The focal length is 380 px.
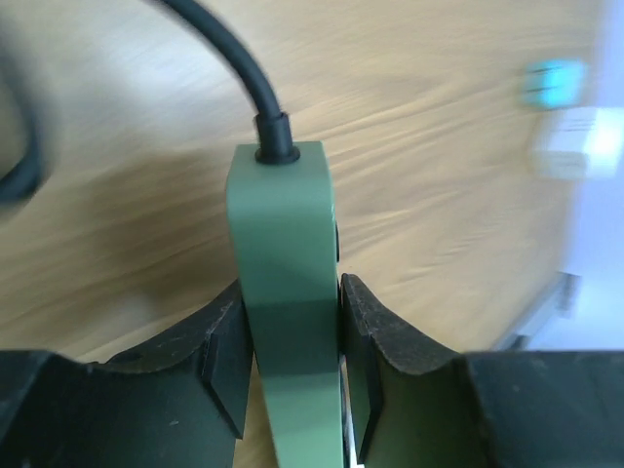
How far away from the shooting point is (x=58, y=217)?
12.2 cm

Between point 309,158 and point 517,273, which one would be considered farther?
point 517,273

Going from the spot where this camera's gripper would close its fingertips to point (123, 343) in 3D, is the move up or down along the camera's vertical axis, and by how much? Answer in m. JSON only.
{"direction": "down", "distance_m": 0.024}

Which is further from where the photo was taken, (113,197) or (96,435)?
(113,197)

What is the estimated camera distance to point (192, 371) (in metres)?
0.070

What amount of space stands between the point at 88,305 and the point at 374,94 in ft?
0.549

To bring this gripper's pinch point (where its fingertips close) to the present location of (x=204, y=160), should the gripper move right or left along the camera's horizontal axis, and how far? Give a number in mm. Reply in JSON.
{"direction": "left", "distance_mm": 38}

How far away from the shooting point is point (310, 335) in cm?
11.6

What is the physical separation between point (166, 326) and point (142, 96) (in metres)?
0.089

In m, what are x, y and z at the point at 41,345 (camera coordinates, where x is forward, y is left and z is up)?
(0.128, 0.092, -0.036)

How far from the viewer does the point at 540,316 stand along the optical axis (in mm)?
559

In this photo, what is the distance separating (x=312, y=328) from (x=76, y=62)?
107 mm

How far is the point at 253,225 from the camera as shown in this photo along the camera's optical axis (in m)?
0.093

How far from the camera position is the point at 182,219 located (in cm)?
15.0

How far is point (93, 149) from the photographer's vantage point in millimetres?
123

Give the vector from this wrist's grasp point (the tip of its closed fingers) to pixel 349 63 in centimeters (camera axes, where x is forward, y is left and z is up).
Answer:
(3.7, -2.3, 10.3)

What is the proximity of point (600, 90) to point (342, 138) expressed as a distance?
0.462 m

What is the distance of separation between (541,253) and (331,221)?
481 millimetres

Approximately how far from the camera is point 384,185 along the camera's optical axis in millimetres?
230

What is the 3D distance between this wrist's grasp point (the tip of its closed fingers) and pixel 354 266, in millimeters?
86

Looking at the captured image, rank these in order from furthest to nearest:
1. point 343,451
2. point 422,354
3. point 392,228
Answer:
1. point 392,228
2. point 343,451
3. point 422,354

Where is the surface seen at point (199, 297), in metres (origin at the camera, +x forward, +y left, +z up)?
(0.164, 0.050, -0.025)

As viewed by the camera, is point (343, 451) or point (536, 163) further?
point (536, 163)

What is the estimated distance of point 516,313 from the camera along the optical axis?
0.475 metres

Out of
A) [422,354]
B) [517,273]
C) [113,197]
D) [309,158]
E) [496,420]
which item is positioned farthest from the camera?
[517,273]

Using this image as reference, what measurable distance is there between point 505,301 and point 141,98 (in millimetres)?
433

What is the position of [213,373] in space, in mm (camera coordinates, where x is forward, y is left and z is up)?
(83, 22, -29)
